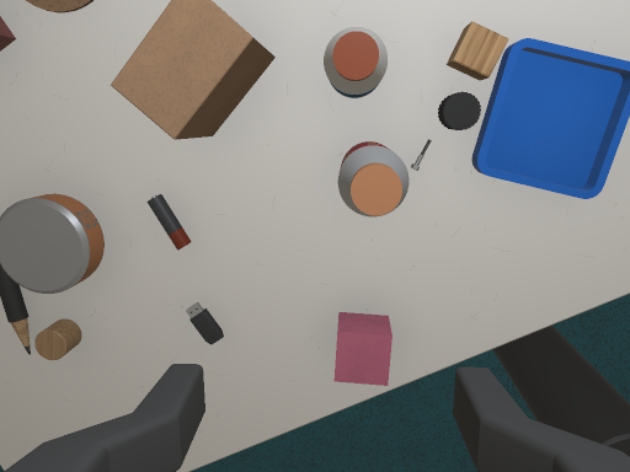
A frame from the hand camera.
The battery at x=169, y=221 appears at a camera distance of 17.4 inches.
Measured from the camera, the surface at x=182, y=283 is 18.5 inches away.
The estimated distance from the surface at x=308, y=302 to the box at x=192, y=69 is 9.0 inches.
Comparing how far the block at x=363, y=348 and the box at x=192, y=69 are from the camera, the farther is the block.
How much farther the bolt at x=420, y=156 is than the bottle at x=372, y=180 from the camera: 5.1 inches.
